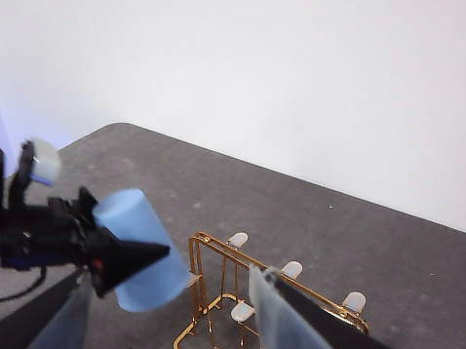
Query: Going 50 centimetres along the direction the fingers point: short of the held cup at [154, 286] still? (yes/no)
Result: no
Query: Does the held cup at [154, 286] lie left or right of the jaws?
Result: left
